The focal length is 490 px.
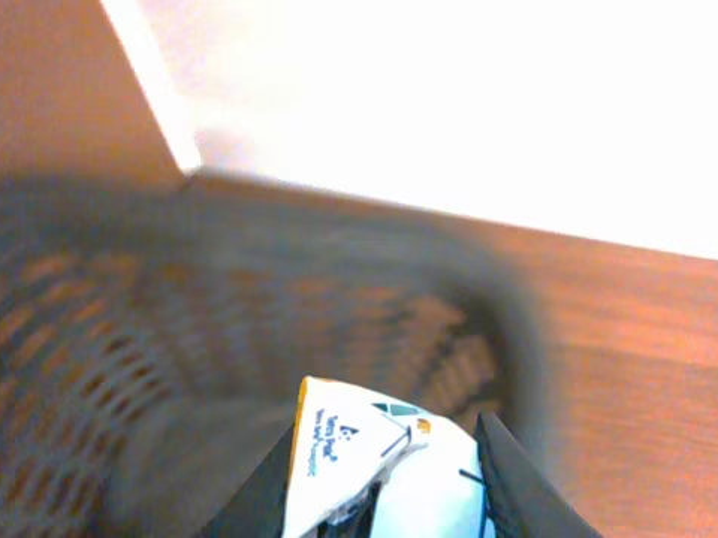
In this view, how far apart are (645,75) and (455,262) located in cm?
30.6

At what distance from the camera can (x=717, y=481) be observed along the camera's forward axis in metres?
0.442

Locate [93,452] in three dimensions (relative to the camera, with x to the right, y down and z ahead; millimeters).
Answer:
(-187, 130, 357)

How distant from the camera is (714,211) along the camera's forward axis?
1.687ft

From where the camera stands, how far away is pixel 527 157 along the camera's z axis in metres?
0.509

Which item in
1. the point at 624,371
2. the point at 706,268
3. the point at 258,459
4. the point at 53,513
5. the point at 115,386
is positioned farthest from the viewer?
the point at 706,268

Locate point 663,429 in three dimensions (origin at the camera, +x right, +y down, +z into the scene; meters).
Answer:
(0.310, 0.164, 0.466)

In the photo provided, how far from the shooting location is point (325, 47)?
1.477 ft

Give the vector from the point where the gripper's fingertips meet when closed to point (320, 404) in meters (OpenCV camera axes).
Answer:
(-0.013, -0.011, -0.012)

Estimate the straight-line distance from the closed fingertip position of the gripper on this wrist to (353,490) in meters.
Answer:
0.024

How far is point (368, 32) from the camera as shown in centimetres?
42.7

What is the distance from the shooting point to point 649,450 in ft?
1.496

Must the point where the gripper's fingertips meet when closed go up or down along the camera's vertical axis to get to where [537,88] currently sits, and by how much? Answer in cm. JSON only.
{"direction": "up", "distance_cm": 20.1}

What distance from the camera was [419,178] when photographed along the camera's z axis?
0.571 meters

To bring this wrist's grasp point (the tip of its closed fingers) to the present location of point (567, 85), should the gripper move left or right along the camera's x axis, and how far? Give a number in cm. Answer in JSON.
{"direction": "right", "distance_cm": 18.3}

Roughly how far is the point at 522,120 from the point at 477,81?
63 mm

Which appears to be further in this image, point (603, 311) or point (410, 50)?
point (603, 311)

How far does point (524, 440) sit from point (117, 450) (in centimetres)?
31.9

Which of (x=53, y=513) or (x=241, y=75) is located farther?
(x=241, y=75)

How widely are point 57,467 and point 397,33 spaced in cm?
41.6

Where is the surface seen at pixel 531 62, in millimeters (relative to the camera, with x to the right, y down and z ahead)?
(152, -182, 415)

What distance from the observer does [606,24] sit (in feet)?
1.224

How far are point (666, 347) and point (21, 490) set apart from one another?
1.906ft

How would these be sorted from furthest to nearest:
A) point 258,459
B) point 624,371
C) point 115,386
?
point 624,371
point 258,459
point 115,386

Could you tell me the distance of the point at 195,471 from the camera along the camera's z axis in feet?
1.321

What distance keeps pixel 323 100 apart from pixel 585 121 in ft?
0.859
